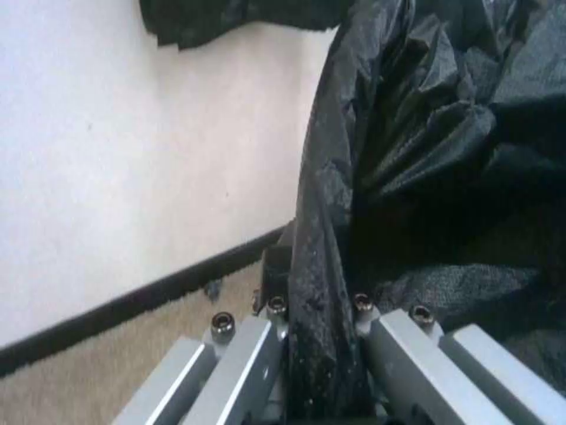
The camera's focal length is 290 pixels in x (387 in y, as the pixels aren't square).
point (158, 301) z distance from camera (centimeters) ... 63.2
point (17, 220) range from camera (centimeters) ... 43.9
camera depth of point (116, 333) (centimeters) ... 60.2
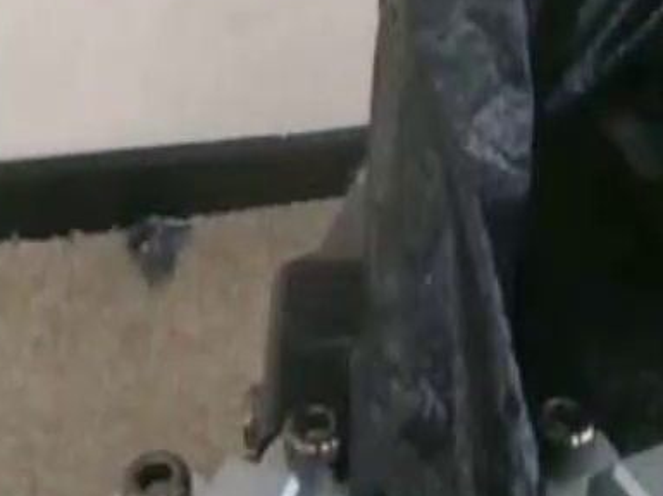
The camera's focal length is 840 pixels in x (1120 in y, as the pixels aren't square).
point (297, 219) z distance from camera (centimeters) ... 65.9
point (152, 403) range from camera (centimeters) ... 56.6
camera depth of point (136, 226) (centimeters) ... 61.8
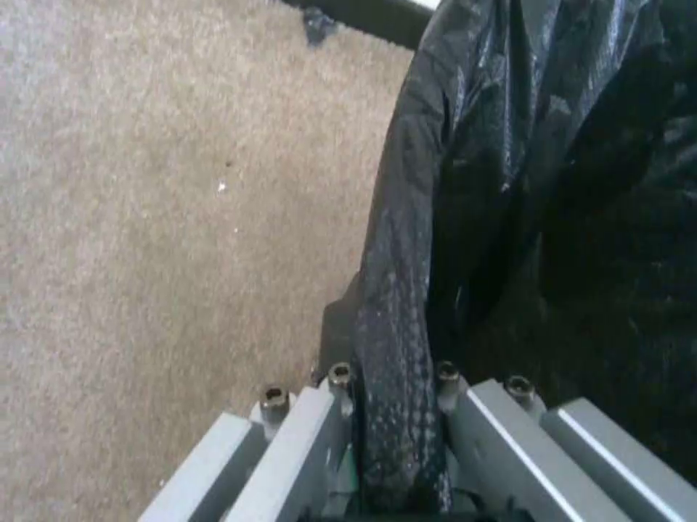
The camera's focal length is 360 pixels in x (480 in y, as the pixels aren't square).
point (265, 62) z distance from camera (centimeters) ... 44.1
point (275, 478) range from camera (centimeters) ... 7.3
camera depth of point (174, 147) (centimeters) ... 37.8
